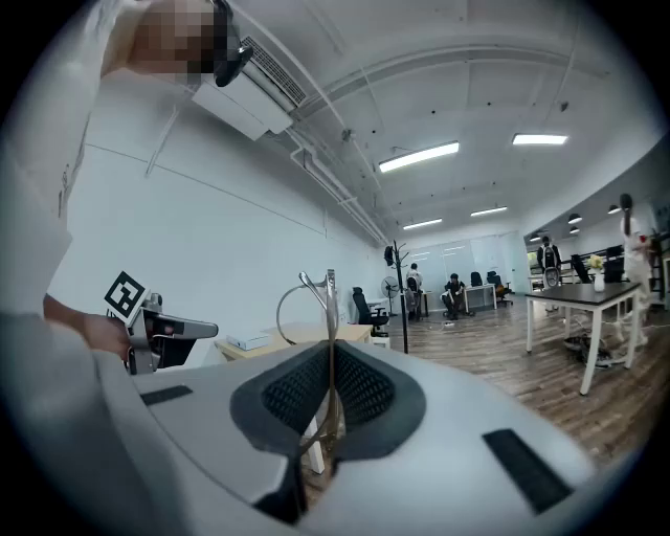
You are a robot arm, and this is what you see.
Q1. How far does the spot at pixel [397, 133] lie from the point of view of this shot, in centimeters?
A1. 226.6cm

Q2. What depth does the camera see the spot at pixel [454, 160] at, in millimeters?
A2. 2776mm

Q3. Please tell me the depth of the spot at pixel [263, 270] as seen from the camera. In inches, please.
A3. 64.9in

